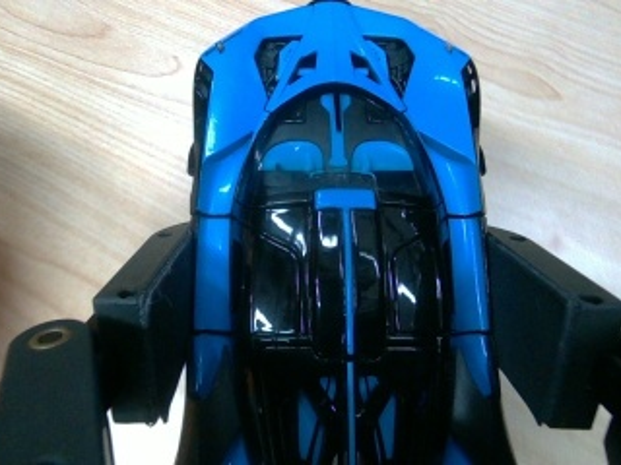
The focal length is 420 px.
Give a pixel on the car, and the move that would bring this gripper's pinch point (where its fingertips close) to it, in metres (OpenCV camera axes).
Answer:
(338, 241), offset (0.001, -0.005, -0.036)

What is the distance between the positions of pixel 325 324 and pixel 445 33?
157mm

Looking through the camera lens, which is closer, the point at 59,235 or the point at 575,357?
the point at 575,357

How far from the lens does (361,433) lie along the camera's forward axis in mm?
73

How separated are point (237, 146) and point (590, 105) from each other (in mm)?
156

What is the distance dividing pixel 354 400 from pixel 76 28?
8.07 inches

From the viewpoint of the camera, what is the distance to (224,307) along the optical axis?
78mm

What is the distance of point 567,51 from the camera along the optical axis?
0.177 meters

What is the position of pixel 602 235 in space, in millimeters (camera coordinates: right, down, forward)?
(105, 1, 156)

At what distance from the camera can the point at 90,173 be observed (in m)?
0.168

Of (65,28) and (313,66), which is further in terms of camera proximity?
(65,28)

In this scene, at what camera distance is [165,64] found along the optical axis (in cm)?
18.2

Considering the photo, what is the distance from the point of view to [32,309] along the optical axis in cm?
15.4

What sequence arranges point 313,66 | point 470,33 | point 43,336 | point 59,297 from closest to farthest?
point 43,336 → point 313,66 → point 59,297 → point 470,33

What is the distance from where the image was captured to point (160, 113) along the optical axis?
17.5 cm

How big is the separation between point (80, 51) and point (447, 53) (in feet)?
0.555

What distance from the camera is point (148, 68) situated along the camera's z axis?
0.182 m

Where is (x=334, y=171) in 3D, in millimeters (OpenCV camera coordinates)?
(5, -12, 83)
